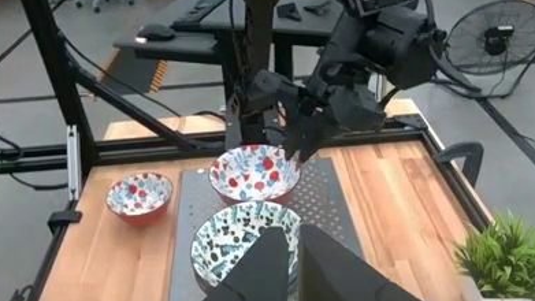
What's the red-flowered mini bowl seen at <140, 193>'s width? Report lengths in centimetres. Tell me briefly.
The physical width of the red-flowered mini bowl seen at <140, 193> comes out to 11.4 centimetres.

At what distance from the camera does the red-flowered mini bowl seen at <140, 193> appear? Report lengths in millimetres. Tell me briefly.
The red-flowered mini bowl seen at <140, 193> has a depth from the camera of 844 millimetres.

